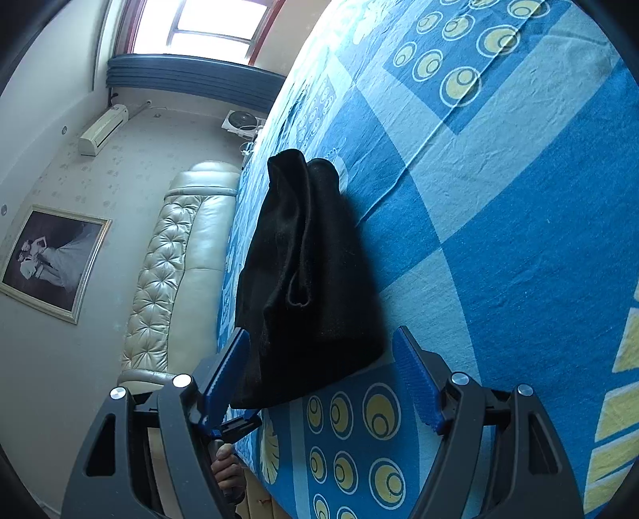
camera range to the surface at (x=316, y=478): 0.16 m
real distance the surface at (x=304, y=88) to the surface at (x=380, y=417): 0.66 m
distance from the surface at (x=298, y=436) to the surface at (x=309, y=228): 0.20 m
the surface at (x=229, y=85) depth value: 1.98 m
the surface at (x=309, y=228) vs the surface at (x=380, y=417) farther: the surface at (x=309, y=228)
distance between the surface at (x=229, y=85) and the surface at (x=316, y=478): 3.02 m
